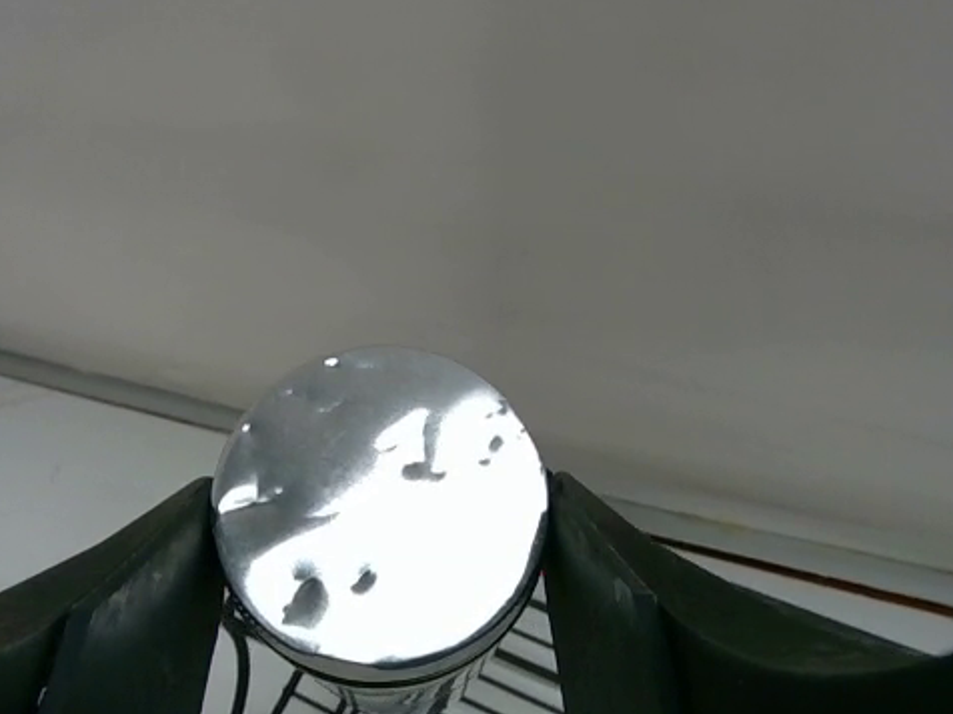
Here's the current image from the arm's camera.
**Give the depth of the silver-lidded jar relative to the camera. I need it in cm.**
I'd say 13.5 centimeters.

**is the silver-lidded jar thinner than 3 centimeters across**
No.

